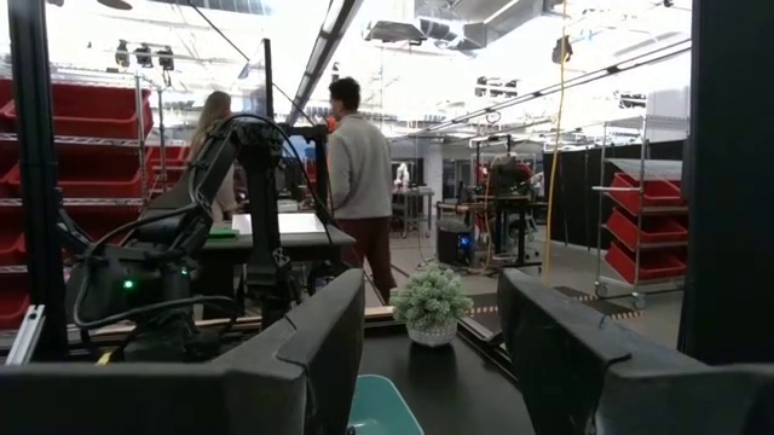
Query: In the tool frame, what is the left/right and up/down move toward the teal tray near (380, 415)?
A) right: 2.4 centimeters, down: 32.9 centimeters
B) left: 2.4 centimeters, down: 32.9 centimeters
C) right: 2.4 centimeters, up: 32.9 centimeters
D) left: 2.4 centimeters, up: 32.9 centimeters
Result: B
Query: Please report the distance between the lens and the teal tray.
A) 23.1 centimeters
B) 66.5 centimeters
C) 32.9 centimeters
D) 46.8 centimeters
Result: D
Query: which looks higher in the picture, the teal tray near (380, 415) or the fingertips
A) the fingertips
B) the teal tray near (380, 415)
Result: A
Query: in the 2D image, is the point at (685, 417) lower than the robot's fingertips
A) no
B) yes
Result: B
